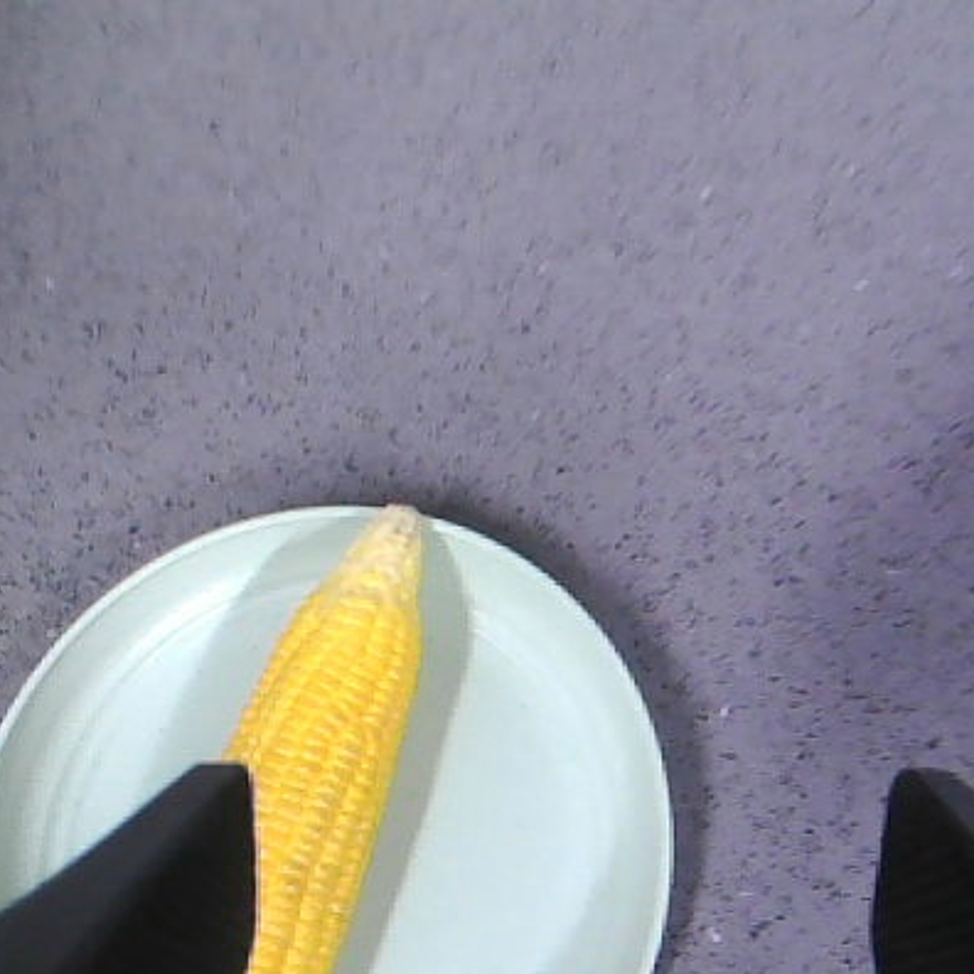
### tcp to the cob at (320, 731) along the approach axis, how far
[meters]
0.184

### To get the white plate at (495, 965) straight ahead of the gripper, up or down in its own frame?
down

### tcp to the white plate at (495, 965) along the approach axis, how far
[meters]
0.171

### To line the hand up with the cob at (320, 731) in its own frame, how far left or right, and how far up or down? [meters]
0.066 left / 0.089 down

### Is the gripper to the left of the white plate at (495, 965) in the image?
no

